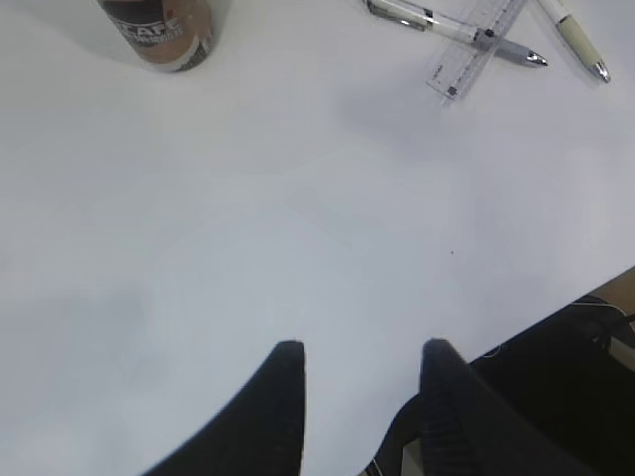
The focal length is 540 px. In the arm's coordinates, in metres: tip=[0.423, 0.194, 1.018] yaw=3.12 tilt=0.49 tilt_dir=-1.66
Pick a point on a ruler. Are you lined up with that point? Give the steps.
Ruler: at (495, 12)
Spot straight below the gripper: (344, 329)
Error right in the picture ≈ 0.106 m
Error up in the picture ≈ 0.225 m
Picture right, in the arm's axes = (cos(yaw), sin(yaw)) = (cos(3.12), sin(3.12)) = (-1.000, 0.022)
Picture up, in the arm's axes = (-sin(yaw), cos(yaw)) = (-0.022, -1.000)
Move = error right × picture right + error up × picture up = 0.106 × (-1.000, 0.022) + 0.225 × (-0.022, -1.000) = (-0.111, -0.223) m
Goal = tip + move = (0.423, 0.194) + (-0.111, -0.223) = (0.312, -0.029) m
Distance to move = √((-0.111)² + (-0.223)²) = 0.249 m
Lined up (within 0.02 m)? 0.249 ≥ 0.02, so no
